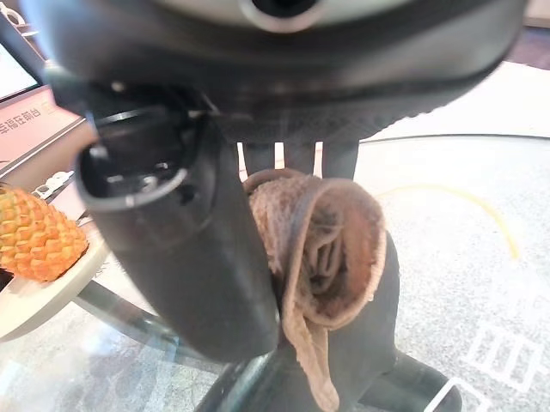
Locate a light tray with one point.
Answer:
(43,304)

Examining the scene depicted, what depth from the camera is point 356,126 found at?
0.219ft

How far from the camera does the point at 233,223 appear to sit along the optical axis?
6.0 centimetres

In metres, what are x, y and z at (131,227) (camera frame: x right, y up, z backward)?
(-0.028, -0.002, -0.051)

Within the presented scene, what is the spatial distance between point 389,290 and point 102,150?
5.07 inches

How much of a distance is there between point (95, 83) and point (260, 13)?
3.3 cm

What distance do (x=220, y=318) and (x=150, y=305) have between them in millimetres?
18

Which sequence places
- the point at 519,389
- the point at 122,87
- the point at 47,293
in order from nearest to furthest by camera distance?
1. the point at 122,87
2. the point at 519,389
3. the point at 47,293

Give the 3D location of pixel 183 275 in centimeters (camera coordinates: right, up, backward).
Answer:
(-2.1, -1.4, -5.9)

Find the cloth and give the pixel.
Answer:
[322,249]

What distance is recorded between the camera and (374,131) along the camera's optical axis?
0.228 ft

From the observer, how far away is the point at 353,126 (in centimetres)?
6.7

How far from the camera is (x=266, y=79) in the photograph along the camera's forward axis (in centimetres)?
5.0

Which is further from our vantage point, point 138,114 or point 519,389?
point 519,389

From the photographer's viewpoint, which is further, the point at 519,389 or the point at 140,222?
the point at 519,389

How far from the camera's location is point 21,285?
1.086 ft

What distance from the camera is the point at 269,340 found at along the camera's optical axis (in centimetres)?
7.6

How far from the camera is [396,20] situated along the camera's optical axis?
0.043m

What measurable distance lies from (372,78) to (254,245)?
45 mm
